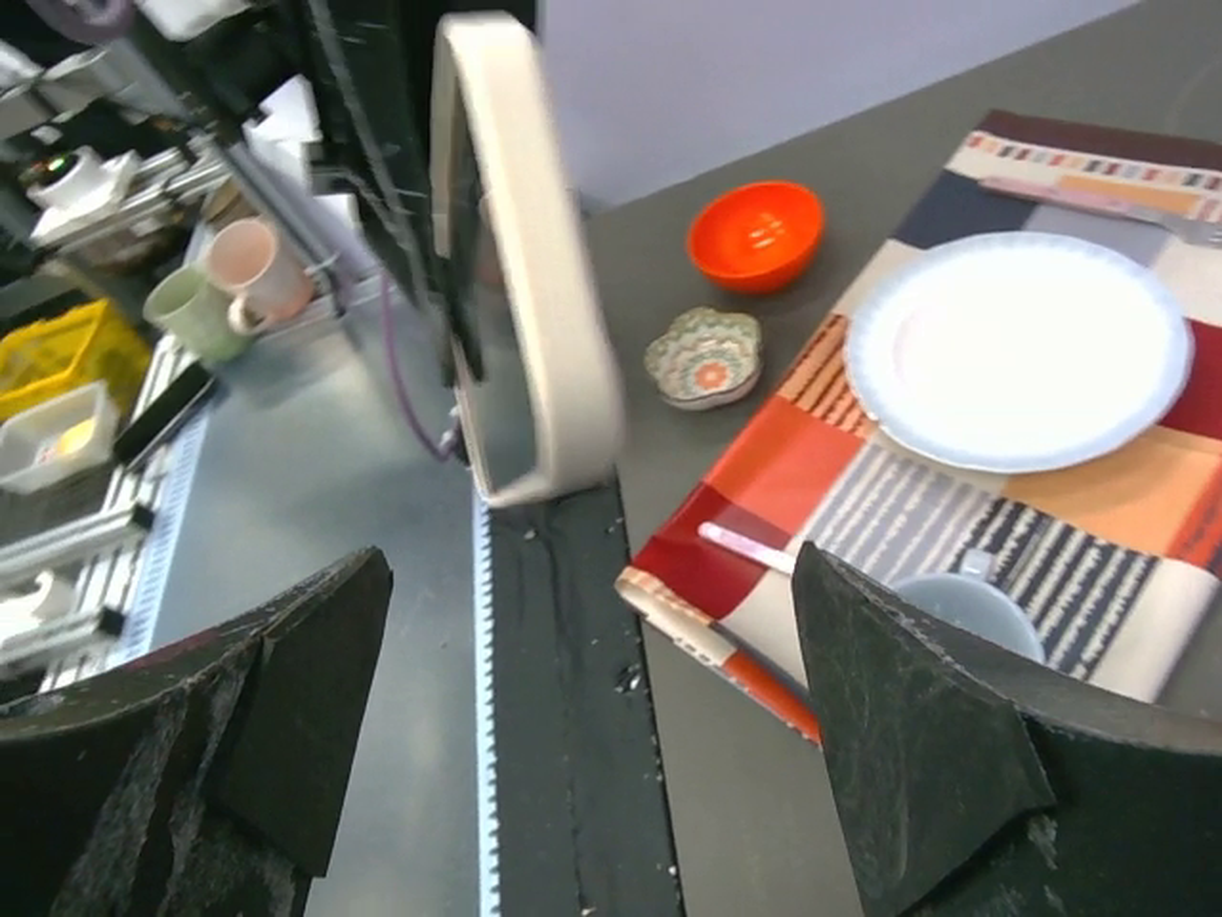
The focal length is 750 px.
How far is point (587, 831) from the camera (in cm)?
46.7
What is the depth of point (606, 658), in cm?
52.6
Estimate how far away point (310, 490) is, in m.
0.723
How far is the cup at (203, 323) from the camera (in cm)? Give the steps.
Real size: about 11.6 cm
Edge pixels: (160, 283), (237, 354)
Size in pixels = sqrt((237 - 160)^2 + (354 - 283)^2) = 105 px
Distance = focal length * real size / size in pixels = 750 * 11.6 / 105 = 82.9 cm
